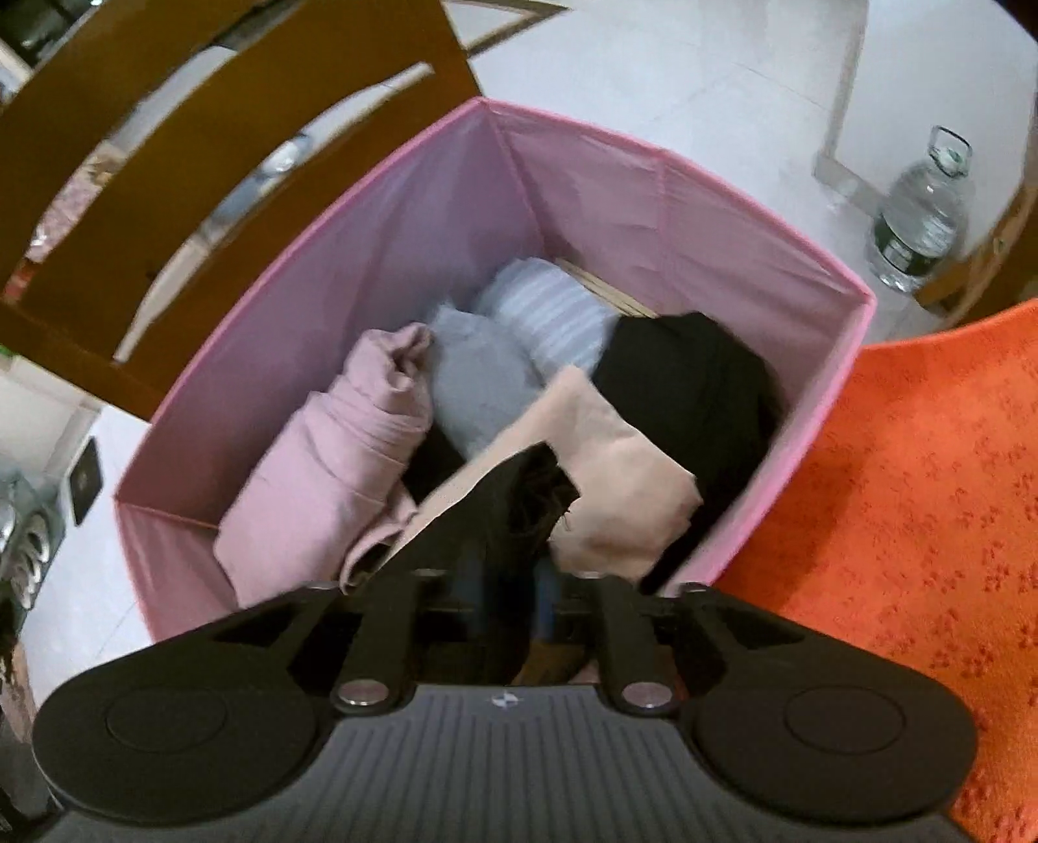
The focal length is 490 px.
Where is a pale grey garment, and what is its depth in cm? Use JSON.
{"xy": [484, 382], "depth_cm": 30.4}
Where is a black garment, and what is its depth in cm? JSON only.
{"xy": [679, 379], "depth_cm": 28.2}
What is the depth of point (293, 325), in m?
0.280
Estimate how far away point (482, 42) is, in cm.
145.3
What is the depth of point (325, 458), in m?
0.280
